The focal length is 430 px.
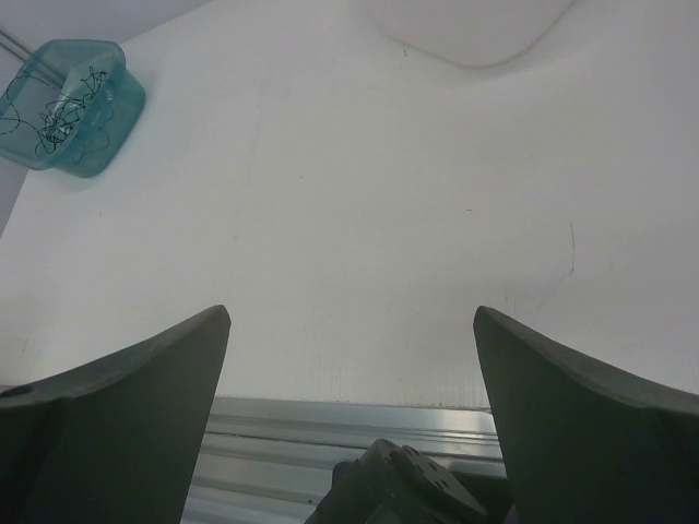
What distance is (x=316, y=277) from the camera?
1.500ft

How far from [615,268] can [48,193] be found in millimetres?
910

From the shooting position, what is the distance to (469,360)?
1.177 ft

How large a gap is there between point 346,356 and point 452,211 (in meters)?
0.174

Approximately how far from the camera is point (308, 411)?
1.336 feet

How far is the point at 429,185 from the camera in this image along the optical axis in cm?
43.6

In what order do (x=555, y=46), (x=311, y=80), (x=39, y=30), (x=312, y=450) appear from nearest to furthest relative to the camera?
(x=312, y=450) → (x=555, y=46) → (x=311, y=80) → (x=39, y=30)

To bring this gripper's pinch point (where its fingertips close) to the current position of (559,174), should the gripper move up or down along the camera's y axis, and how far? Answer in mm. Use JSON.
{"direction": "up", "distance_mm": 102}

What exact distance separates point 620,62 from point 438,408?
35.9 centimetres

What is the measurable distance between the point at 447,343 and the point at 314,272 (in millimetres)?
164

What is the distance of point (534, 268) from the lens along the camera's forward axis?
0.362 m

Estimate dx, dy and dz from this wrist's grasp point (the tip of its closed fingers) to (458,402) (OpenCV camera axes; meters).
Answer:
(0.090, 0.094, 0.202)

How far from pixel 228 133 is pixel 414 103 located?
280 millimetres

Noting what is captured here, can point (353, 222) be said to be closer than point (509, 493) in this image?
No

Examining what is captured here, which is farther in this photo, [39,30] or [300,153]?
[39,30]

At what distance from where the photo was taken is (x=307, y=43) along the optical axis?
0.611 metres

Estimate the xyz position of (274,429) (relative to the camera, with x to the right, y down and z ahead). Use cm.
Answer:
(-7.5, 15.9, 41.6)

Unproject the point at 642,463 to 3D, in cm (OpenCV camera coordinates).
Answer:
(4.4, 2.9, 6.3)

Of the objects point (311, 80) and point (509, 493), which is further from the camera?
point (311, 80)

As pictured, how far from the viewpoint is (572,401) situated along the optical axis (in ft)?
0.272

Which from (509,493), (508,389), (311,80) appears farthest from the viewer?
(311,80)

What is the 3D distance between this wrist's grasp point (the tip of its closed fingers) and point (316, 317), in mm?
294

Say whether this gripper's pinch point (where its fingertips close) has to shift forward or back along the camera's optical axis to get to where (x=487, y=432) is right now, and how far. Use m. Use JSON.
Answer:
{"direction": "forward", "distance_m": 0.185}

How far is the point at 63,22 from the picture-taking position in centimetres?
86.0

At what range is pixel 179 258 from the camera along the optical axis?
56.3cm

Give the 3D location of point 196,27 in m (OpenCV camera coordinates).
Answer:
(-0.283, -0.440, 0.773)

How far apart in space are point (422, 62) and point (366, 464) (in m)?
0.448
